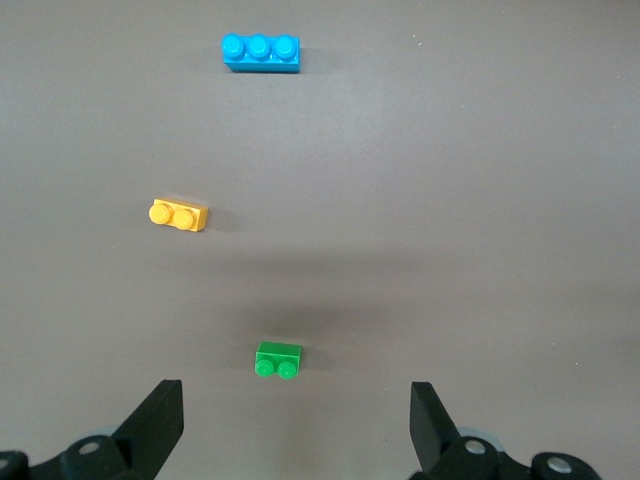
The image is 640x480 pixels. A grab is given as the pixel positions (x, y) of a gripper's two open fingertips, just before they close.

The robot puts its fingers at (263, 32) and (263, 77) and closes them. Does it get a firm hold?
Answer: Yes

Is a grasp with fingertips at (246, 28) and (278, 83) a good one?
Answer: Yes

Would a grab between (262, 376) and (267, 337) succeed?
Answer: Yes

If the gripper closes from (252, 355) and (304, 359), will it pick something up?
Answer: Yes

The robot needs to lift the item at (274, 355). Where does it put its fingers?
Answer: [[278, 380], [279, 336]]

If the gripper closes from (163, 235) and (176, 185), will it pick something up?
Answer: Yes

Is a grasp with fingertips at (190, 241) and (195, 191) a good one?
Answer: Yes

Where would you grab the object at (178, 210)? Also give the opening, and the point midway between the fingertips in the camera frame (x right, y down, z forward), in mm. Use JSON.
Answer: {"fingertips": [[178, 231], [183, 195]], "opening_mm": 50, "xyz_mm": [-198, -43, 538]}

